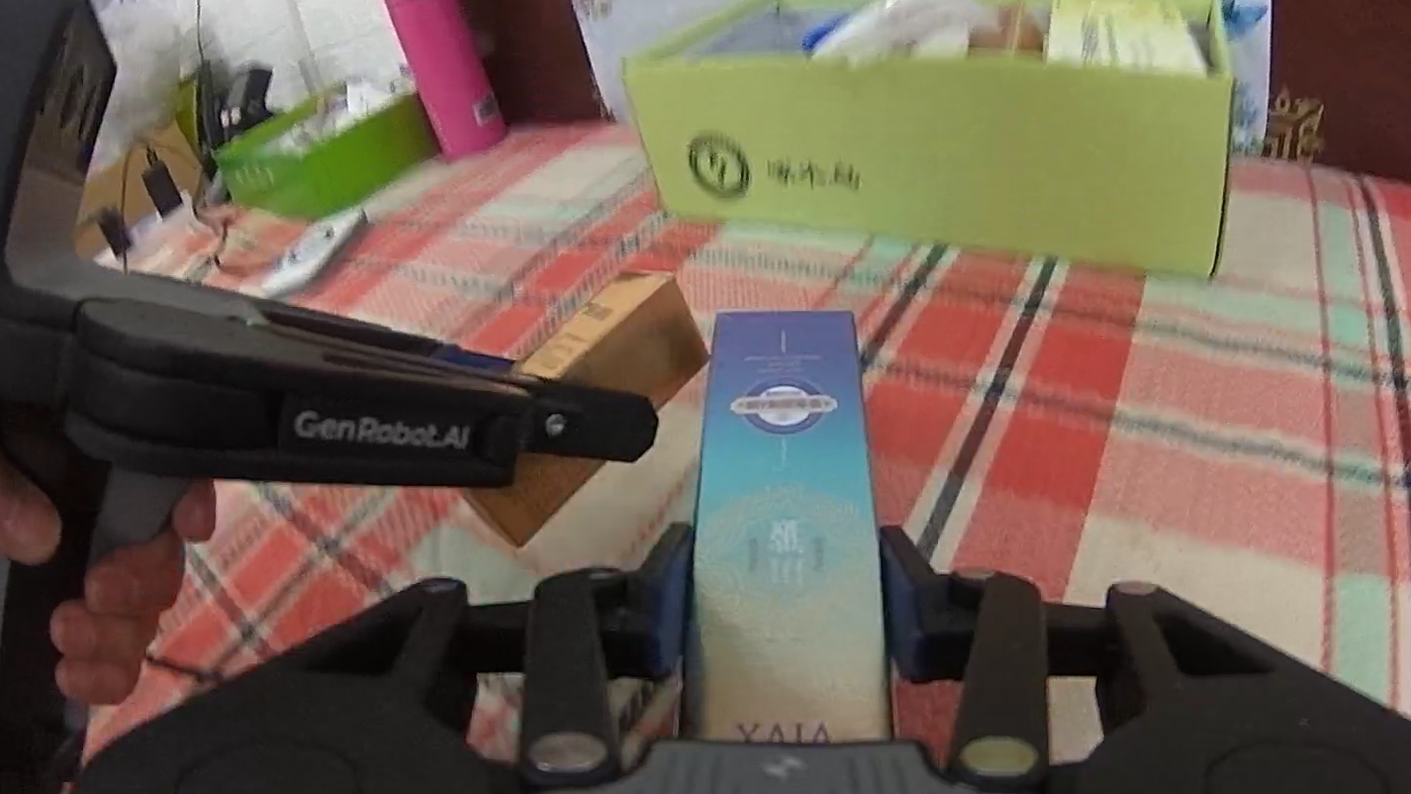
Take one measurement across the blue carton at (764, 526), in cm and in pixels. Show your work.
Physical size ≈ 3.3 cm
Endpoints: (694, 526), (877, 527)
Size in pixels = sqrt((877 - 694)^2 + (527 - 526)^2) = 183 px
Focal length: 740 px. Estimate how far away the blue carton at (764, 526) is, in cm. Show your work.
Depth = focal length * physical size / size in pixels = 740 * 3.3 / 183 = 13.3 cm
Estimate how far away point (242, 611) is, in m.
0.216
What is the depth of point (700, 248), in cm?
35.4
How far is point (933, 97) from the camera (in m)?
0.267
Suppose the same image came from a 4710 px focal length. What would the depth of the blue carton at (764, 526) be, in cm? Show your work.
Depth = focal length * physical size / size in pixels = 4710 * 3.3 / 183 = 84.9 cm
